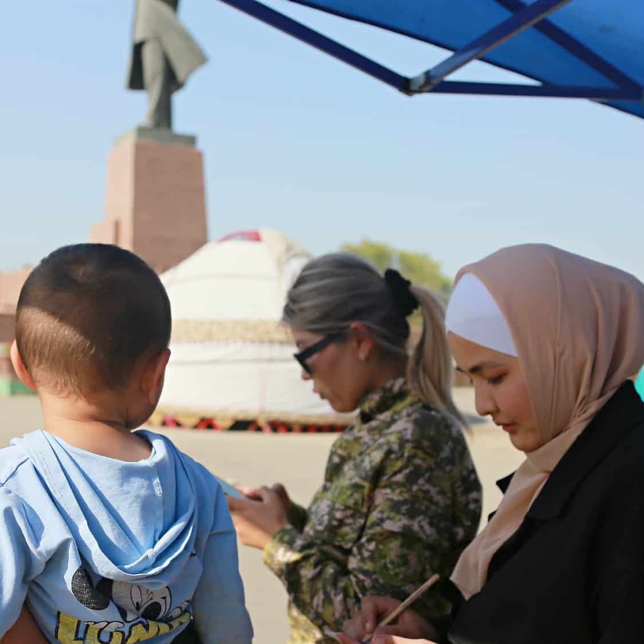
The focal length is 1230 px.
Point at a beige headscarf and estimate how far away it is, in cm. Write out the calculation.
Location: (557, 364)
Edge pixels: (468, 597), (585, 259)
Apparent size = sqrt((585 - 468)^2 + (597 - 259)^2) = 358 px
Real size: about 48.1 cm
Depth = focal length * real size / apparent size = 1230 * 48.1 / 358 = 165.3 cm
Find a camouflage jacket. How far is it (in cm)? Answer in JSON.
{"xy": [373, 544], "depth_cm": 194.9}
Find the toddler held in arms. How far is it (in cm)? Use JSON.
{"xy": [79, 530], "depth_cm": 139.1}
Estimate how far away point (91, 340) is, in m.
1.470
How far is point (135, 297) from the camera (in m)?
1.491
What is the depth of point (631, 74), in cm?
280.8
